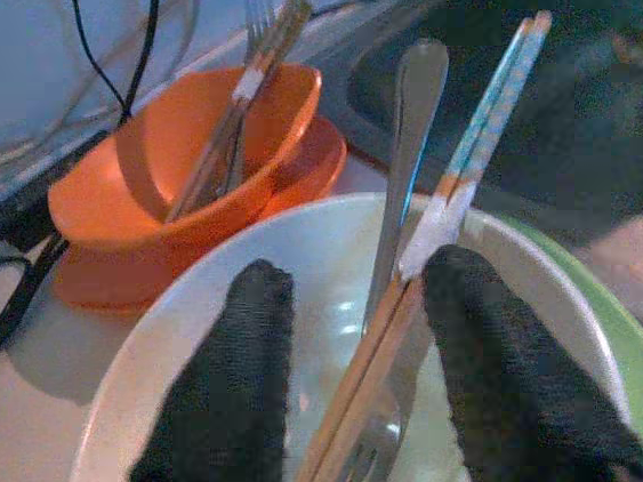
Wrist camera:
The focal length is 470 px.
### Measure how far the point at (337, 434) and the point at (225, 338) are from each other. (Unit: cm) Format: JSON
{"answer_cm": 7.2}

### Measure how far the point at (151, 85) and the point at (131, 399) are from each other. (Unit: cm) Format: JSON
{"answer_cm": 35.8}

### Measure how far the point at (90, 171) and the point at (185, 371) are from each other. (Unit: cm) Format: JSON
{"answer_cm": 30.7}

